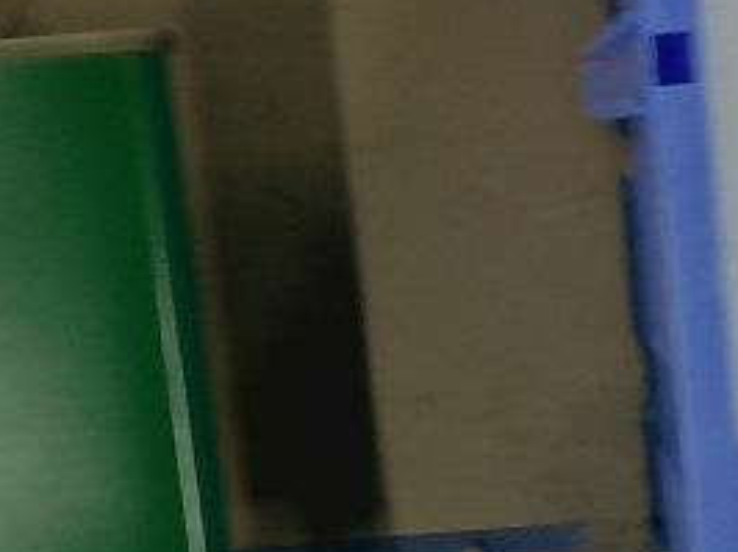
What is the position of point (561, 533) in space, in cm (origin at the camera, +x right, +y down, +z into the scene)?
(6.0, 8.1, 40.2)

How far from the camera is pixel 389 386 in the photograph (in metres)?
0.401

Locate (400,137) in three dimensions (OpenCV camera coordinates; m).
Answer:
(0.010, -0.042, 0.393)

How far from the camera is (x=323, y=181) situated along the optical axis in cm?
39.6

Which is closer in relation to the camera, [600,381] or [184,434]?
[184,434]

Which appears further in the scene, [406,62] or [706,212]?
[406,62]

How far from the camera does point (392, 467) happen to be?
1.324ft

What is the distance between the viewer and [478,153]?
1.285ft

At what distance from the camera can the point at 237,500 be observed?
16.07 inches

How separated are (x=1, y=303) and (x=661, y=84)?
0.585 ft

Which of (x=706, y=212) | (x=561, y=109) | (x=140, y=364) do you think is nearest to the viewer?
(x=706, y=212)

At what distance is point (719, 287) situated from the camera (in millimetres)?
252

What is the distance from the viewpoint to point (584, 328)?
0.394 metres

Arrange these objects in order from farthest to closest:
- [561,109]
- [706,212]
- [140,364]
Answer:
[561,109] > [140,364] > [706,212]

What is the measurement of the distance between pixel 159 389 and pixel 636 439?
0.151m

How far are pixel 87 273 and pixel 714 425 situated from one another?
0.164 meters

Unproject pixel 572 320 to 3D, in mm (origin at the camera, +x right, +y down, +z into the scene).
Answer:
(63, 14, 394)

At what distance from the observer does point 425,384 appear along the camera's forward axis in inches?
15.75

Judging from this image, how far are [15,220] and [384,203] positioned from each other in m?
0.112

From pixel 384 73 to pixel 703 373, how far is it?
0.563 feet

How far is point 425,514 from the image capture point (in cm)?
40.4

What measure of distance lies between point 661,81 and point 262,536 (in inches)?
8.62
